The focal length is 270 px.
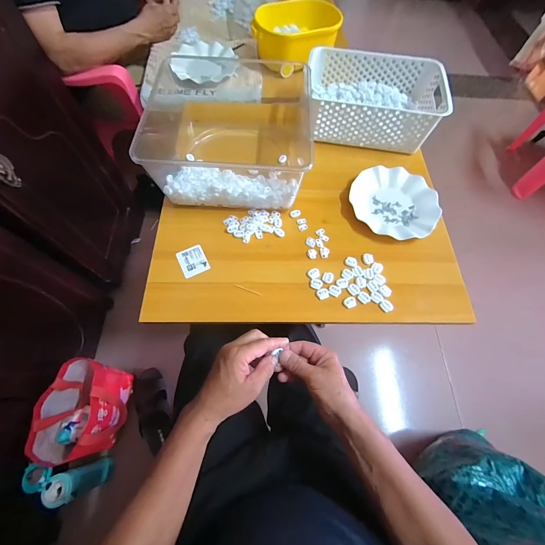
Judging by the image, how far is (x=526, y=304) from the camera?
114.6 cm

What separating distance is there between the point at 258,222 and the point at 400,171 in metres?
0.335

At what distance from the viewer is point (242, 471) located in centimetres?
44.3

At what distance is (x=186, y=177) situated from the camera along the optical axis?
56.6cm

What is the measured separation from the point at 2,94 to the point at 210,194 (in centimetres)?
46.2

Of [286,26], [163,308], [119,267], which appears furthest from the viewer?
[119,267]

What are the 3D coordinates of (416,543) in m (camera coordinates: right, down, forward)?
(0.162, 0.303, 0.303)

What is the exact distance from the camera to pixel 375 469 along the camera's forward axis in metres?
0.335

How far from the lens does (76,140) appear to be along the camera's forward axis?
29.12 inches

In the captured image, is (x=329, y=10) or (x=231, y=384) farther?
(x=329, y=10)

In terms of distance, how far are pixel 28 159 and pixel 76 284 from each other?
35.3cm

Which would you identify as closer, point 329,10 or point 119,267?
point 329,10

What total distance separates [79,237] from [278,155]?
1.972 feet

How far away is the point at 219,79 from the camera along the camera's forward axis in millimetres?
745

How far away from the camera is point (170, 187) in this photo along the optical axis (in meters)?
0.527

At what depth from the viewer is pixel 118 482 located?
2.540 ft

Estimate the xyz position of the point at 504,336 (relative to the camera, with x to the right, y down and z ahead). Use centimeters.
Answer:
(98.2, 27.2, 114.6)

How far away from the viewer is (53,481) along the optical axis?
59.6cm

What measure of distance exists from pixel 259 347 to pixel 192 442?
136mm

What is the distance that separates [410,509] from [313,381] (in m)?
0.171

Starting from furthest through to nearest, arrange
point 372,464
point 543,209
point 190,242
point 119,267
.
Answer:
point 543,209 > point 119,267 > point 190,242 > point 372,464

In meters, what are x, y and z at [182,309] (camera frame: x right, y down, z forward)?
(-0.159, 0.065, 0.479)

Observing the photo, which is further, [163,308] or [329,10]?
[329,10]
